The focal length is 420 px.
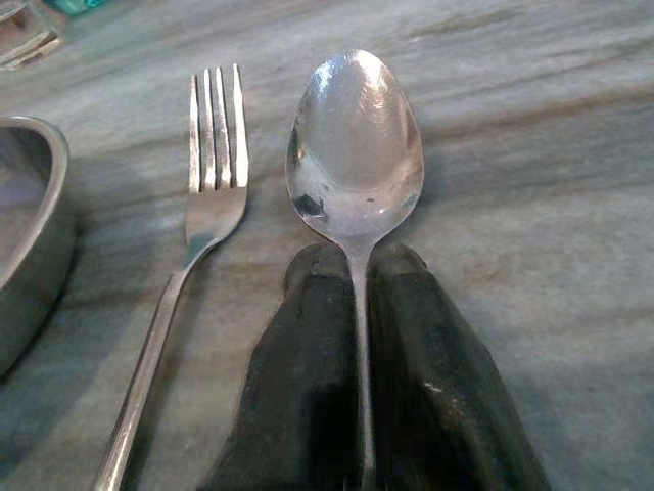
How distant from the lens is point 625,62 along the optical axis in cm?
11.9

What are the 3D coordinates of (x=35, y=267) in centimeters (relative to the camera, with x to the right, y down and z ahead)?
(-7.7, 0.7, 10.7)

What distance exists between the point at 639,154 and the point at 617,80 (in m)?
0.031

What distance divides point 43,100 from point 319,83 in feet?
0.636

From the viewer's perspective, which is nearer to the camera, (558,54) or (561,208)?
(561,208)

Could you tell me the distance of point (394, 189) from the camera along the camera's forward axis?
4.57 inches

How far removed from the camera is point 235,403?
0.088 metres

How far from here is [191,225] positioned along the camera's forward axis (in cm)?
12.5

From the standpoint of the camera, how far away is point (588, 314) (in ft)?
0.263

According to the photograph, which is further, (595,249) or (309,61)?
(309,61)

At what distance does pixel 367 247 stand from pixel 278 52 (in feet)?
0.389

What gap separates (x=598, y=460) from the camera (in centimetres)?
6.6

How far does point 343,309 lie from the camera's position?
0.245 feet

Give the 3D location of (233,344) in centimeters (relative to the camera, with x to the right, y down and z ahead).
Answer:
(-2.3, 2.5, 9.8)

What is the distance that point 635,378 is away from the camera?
0.071m

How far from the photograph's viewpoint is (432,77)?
5.52 inches

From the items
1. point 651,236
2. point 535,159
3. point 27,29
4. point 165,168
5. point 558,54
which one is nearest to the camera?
point 651,236

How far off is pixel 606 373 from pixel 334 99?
0.095m

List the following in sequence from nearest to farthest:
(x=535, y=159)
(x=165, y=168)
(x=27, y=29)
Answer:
(x=535, y=159), (x=165, y=168), (x=27, y=29)

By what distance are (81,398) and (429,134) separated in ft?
0.385

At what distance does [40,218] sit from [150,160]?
0.193ft

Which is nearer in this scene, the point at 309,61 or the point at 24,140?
the point at 24,140

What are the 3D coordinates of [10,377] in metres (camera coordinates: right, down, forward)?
(-0.086, 0.038, 0.110)
